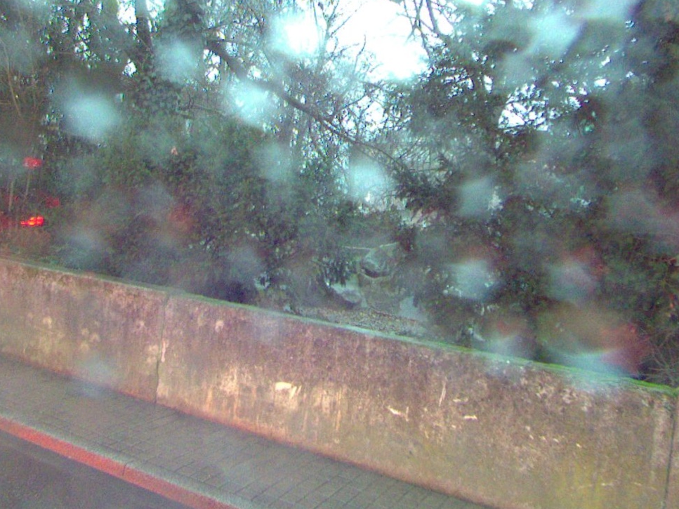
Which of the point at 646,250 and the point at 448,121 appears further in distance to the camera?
the point at 646,250

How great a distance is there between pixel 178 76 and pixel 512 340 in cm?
452

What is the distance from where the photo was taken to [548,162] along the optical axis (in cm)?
674

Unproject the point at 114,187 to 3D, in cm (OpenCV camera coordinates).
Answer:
(-212, -60, 636)

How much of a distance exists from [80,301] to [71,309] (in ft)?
0.54

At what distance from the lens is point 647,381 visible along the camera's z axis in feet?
17.7

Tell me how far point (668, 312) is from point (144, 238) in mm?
4437

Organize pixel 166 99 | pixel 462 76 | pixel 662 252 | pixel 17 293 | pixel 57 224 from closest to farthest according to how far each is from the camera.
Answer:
pixel 462 76
pixel 662 252
pixel 17 293
pixel 57 224
pixel 166 99

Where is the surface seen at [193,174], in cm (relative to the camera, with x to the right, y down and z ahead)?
(-131, -69, 609)

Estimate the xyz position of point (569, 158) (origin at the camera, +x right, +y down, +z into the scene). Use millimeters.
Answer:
(2188, -892, 6867)

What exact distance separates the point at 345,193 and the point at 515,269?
5.23 ft

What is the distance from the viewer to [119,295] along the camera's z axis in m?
5.23

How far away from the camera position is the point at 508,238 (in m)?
5.97

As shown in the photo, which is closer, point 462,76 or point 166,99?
point 462,76

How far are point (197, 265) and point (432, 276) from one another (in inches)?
79.4

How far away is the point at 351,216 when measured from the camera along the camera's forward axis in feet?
20.8

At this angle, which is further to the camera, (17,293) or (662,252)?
(17,293)

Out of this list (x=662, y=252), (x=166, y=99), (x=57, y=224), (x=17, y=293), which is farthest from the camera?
(x=166, y=99)

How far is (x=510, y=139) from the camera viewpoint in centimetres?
593

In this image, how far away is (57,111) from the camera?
857 centimetres

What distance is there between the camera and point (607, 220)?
226 inches

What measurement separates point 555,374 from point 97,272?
4.27m

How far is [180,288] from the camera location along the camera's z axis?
625cm
